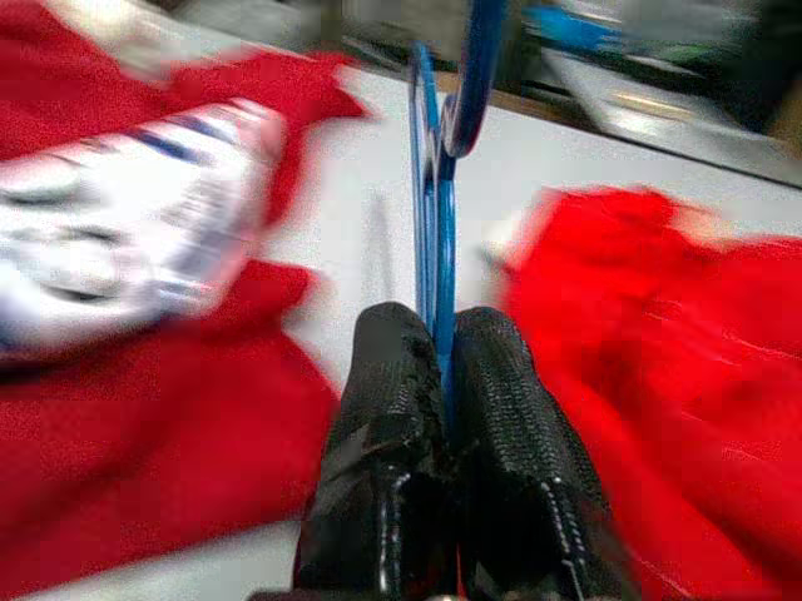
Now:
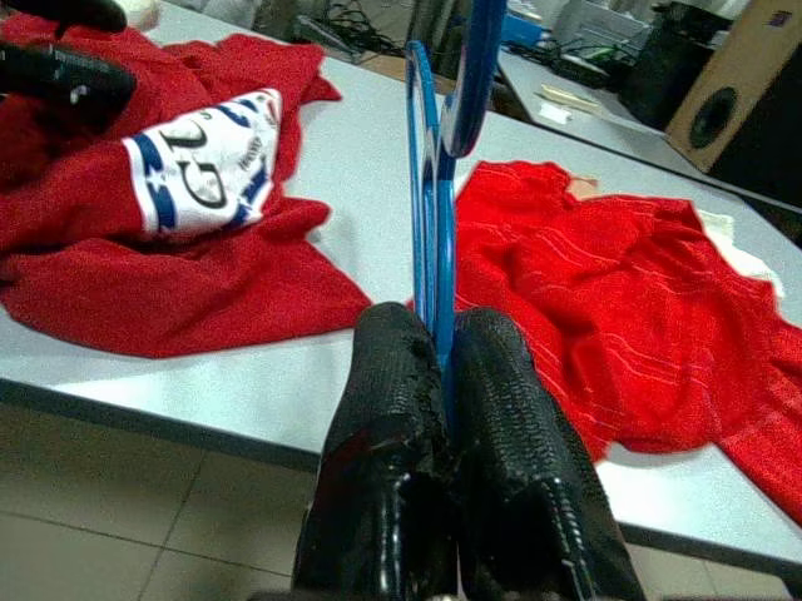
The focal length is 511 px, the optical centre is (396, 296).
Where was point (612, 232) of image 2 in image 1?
[777, 302]
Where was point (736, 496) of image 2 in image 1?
out of view
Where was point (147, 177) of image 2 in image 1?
out of view
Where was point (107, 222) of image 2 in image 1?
out of view
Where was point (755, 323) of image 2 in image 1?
out of view
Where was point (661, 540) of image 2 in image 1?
out of view
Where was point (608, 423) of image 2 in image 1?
out of view
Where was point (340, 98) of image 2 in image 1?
[369, 116]
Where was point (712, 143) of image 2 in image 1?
out of view
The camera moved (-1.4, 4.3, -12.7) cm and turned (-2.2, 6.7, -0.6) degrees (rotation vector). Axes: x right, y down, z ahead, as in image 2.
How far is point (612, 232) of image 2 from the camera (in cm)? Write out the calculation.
Same point in image 1: (777, 302)
Lens distortion: small
With the camera's turn undone = (777, 302) rotated by (2.2, -6.7, 0.6) degrees = (691, 286)
Disparity in x = 691 - 612 = 79 px
Pixels from centre = 691 - 396 = 295 px
Depth = (focal length * move right - pixels from centre * move ahead) / disparity = (511 * (-1.4) - 295 * (-12.7)) / 79 = (-715.4 - (-3746.5)) / 79 = 3031.1 / 79 = 38.4 cm
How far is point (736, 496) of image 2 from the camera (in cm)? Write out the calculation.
Same point in image 1: out of view, so can't triangulate
Depth by eye ~ 27.5 cm
